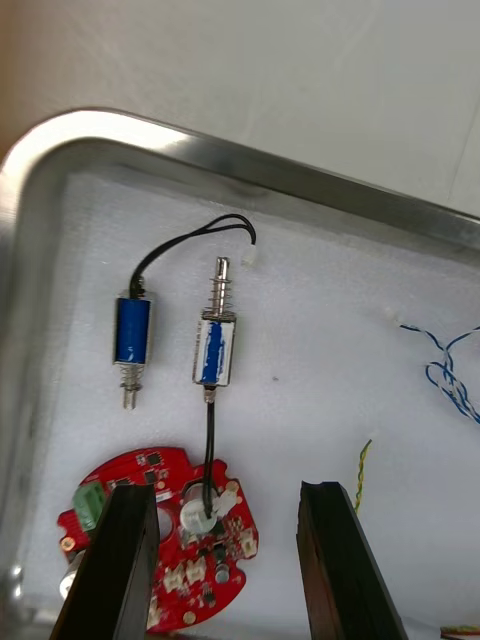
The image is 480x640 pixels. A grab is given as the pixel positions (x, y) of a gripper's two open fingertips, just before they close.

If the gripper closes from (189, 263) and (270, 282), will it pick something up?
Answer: No

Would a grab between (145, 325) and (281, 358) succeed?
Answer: No

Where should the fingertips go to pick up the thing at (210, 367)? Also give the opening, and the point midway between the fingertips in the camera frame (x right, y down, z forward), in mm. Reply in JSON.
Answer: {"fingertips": [[170, 340], [256, 351]], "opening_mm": 39, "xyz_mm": [-7, 16, 175]}

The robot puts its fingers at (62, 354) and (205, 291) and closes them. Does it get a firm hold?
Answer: Yes

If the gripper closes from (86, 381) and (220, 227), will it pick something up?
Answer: Yes

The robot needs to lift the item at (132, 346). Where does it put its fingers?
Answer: [[92, 300], [183, 332]]

